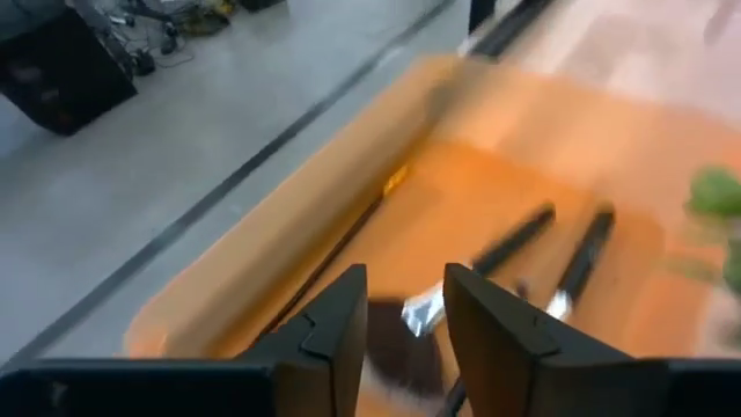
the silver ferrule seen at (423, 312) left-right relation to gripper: right
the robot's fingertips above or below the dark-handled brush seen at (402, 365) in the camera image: above
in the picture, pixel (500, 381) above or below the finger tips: below
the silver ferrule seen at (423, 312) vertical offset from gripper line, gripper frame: 2.5 in down
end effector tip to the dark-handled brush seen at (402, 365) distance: 3.7 in
